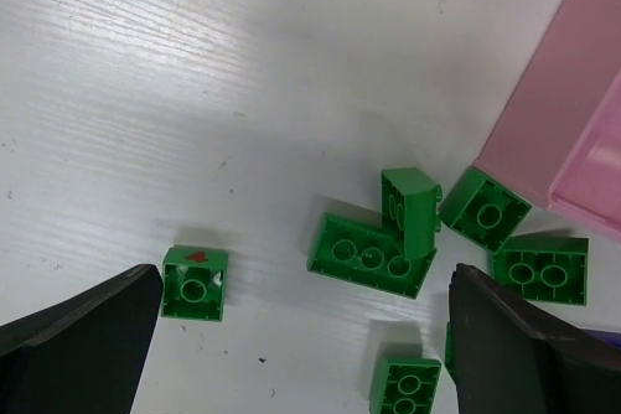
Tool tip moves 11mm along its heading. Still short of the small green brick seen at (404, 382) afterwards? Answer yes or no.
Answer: yes
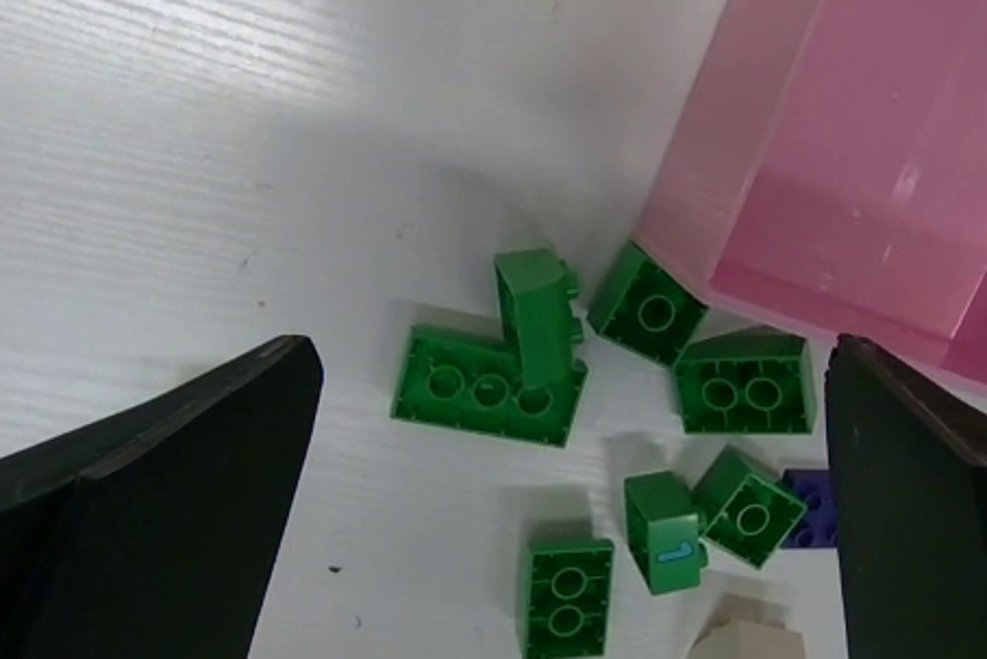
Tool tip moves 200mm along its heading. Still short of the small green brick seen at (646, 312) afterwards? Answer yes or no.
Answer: no
